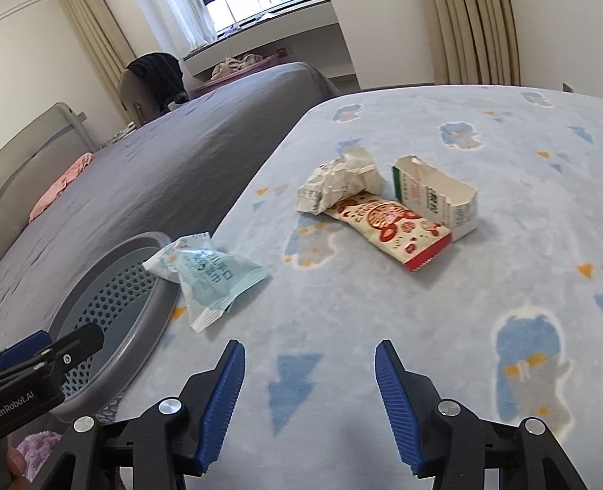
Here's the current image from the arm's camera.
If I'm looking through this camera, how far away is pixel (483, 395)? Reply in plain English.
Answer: 5.1in.
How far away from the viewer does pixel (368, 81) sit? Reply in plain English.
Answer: Approximately 70.9in.
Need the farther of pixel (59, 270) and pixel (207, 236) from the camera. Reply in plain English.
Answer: Farther: pixel (59, 270)
